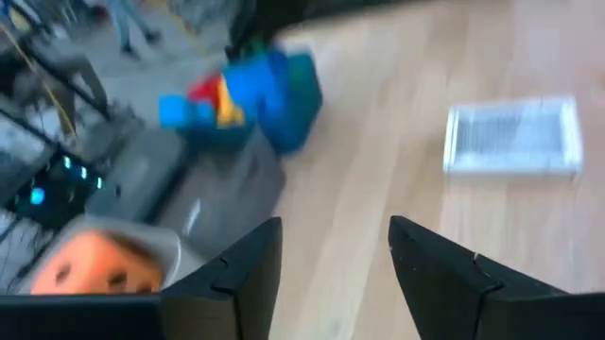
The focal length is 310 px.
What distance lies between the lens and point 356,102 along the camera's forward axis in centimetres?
38.4

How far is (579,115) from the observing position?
0.25 meters

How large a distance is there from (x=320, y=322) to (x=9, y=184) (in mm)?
2355

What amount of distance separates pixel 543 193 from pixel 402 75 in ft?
0.70

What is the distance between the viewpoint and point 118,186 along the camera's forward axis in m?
0.37

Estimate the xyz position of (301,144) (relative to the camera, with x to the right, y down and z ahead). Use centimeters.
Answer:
(-0.5, -3.4, 37.0)

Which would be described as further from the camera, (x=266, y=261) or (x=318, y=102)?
(x=318, y=102)

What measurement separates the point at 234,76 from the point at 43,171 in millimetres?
2180

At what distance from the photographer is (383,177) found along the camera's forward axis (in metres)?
0.30

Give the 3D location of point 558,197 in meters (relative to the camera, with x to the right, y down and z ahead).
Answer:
(0.186, 0.018, 0.223)

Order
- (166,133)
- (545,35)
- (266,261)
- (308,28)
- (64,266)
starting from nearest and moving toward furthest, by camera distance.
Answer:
(266,261) → (64,266) → (545,35) → (166,133) → (308,28)

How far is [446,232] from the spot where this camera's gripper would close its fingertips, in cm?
16.9

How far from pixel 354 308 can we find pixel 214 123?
268 millimetres

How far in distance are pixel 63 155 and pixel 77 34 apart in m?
3.26

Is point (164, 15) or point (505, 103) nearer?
point (505, 103)

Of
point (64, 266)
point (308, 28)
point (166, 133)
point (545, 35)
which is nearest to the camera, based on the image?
point (64, 266)

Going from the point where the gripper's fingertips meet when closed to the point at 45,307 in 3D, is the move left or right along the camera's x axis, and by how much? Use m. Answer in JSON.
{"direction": "left", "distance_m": 0.040}

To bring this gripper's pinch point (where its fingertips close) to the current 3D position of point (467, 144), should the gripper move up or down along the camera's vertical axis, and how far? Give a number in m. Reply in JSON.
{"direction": "up", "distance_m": 0.043}

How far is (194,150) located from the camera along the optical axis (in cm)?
42.3

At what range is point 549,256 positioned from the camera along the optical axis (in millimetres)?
203

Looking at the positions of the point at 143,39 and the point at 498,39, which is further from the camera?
the point at 143,39

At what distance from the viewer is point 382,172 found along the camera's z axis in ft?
0.99

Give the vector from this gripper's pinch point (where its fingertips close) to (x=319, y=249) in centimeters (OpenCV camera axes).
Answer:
(0.4, 5.1, 17.0)

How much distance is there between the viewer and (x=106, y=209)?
1.162 ft

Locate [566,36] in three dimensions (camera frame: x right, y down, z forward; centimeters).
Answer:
(26.7, -14.0, 30.9)

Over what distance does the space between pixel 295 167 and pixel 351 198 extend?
0.09 m

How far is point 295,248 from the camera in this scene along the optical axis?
290 mm
